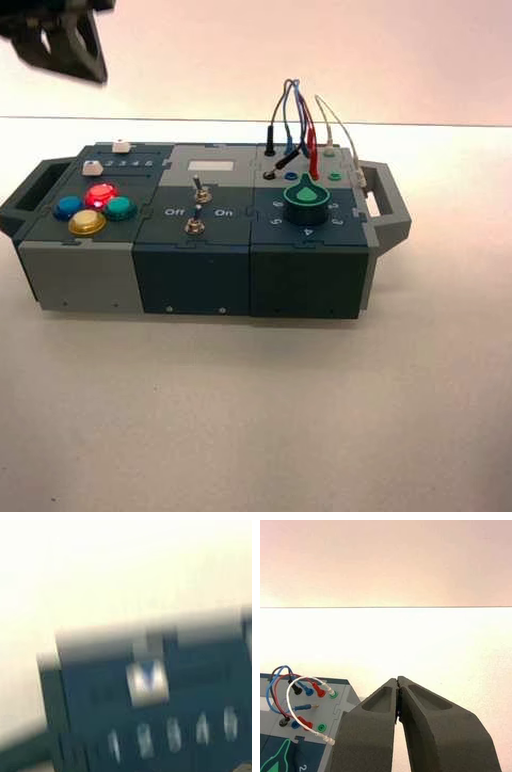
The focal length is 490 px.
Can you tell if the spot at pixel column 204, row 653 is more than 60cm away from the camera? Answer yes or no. No
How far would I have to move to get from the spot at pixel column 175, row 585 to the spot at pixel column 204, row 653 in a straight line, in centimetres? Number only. 12.1
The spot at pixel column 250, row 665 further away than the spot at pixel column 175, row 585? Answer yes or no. No
